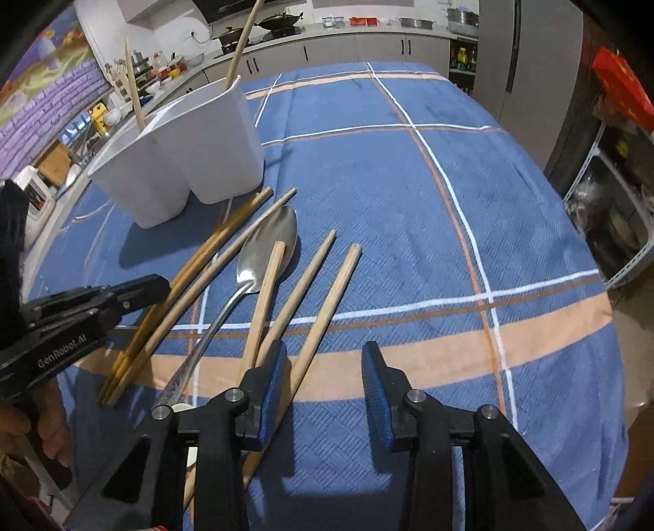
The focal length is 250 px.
The spot at pixel (x=338, y=260) appears at a camera distance of sixteen centimetres.
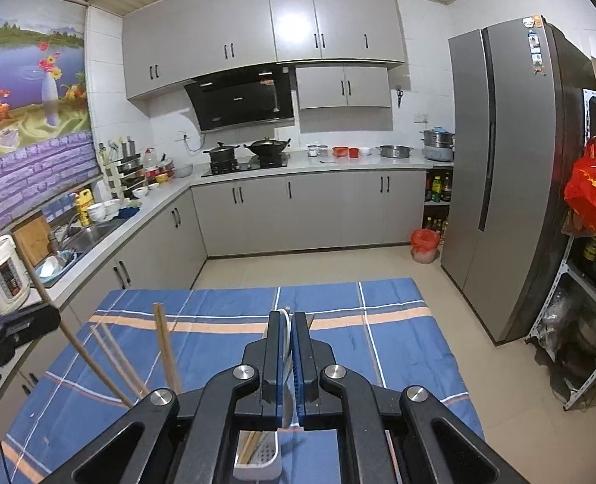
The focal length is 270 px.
The spot at pixel (x=184, y=433) appears at a camera distance of six centimetres.
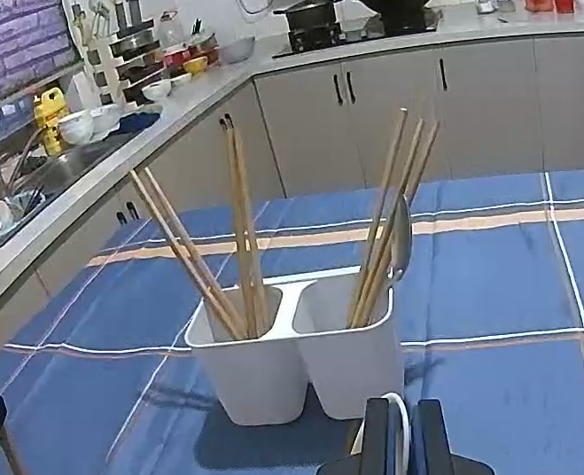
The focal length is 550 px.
The spot at pixel (x=192, y=73) appears at a camera distance of two hundred fifty-three centimetres.
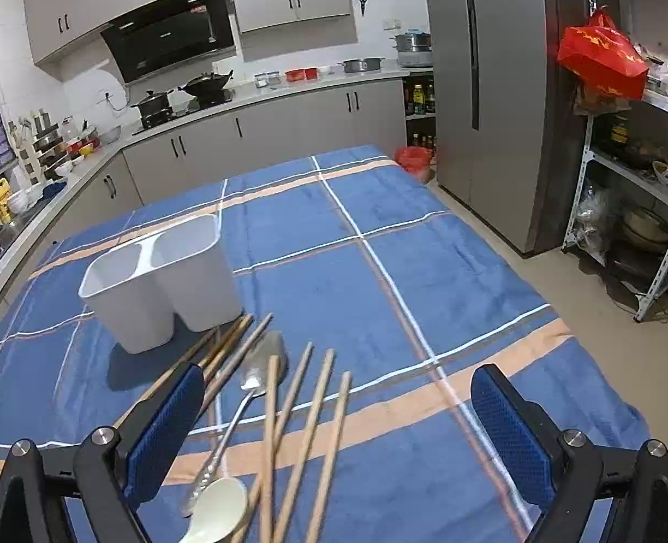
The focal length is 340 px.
The spot at pixel (x=267, y=156) appears at a camera distance of two hundred thirteen centimetres.
